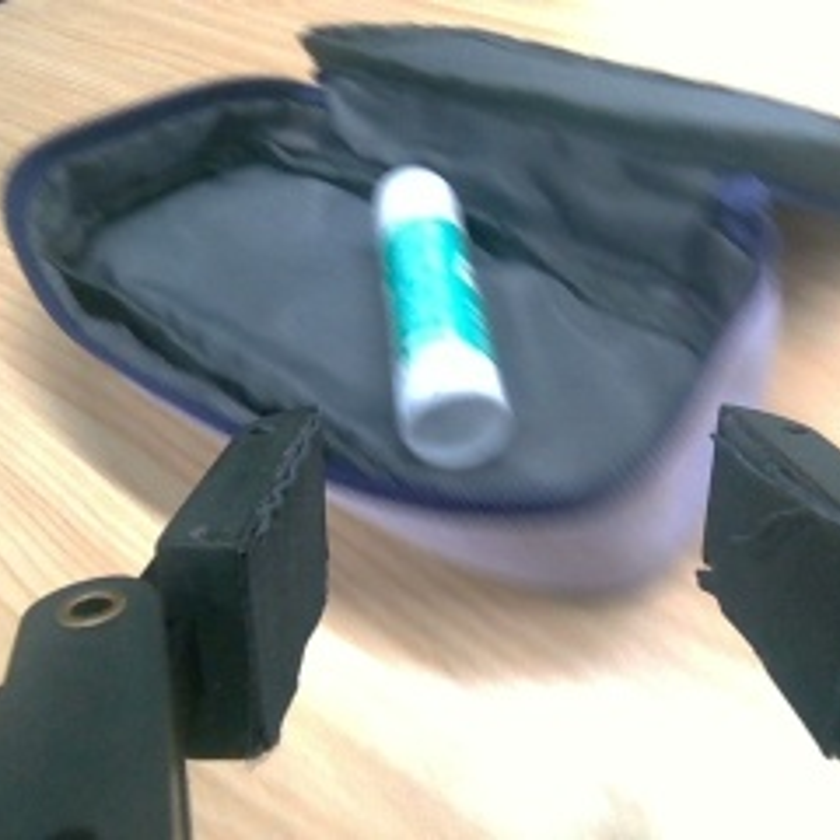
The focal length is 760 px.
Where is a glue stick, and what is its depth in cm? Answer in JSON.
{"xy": [453, 411], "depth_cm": 17.1}
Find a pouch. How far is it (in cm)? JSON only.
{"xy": [190, 215], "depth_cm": 26.2}
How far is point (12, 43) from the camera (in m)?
0.412
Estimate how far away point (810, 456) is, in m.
0.084
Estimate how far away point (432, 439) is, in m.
0.175
